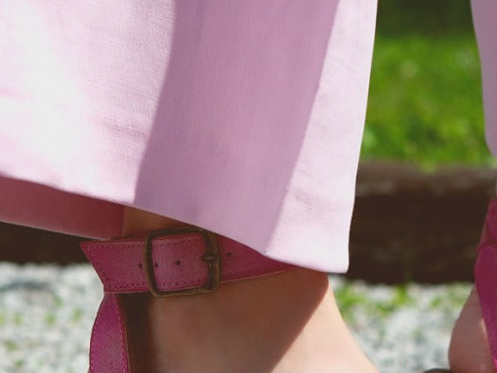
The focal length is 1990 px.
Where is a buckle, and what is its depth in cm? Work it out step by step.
Position in the image: (205, 259)
Edge pixels: (144, 259), (220, 265)
Size in the image = √((220 − 144)² + (265 − 259)²) = 76 px
Actual size ≈ 3.2 cm
Distance = focal length × actual size ÷ size in the image = 1990 × 3.2 ÷ 76 = 83.8 cm
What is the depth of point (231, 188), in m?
0.791
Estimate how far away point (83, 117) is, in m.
0.778
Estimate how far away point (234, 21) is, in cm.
79.0
